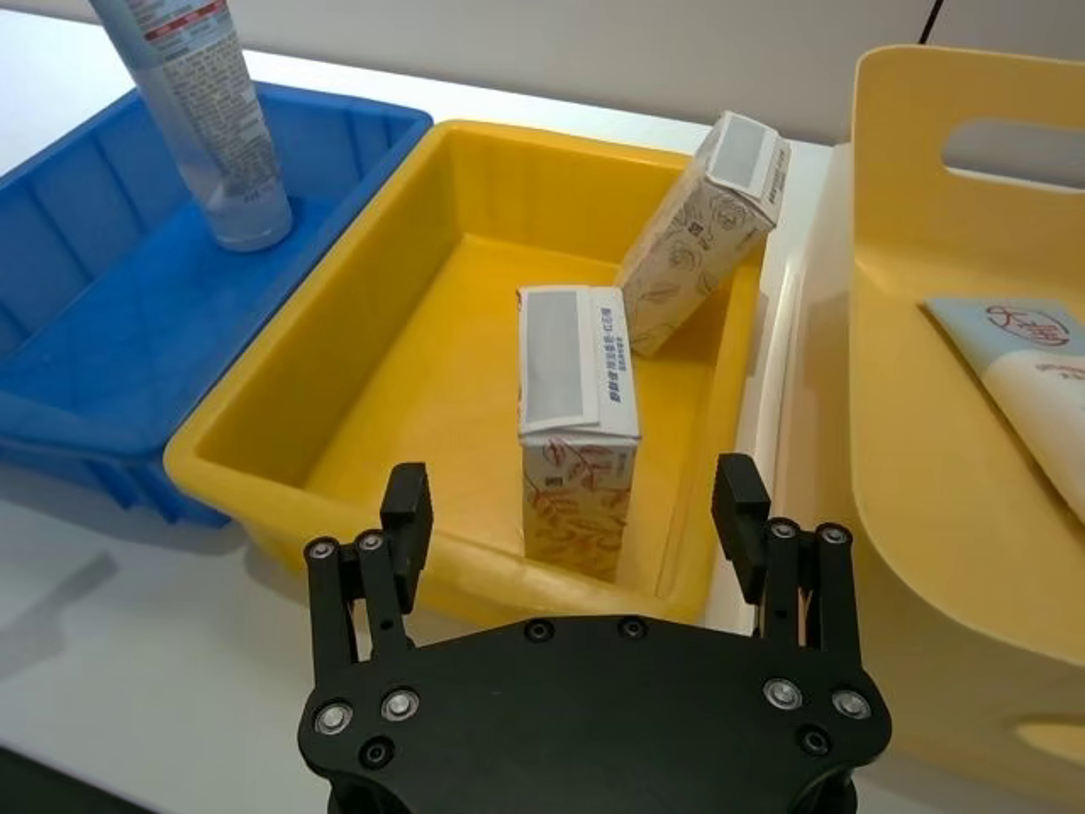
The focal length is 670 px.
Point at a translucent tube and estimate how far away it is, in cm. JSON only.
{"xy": [178, 46], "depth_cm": 26.8}
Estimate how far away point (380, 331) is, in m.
0.322
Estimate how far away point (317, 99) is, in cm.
35.5
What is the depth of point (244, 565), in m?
0.271
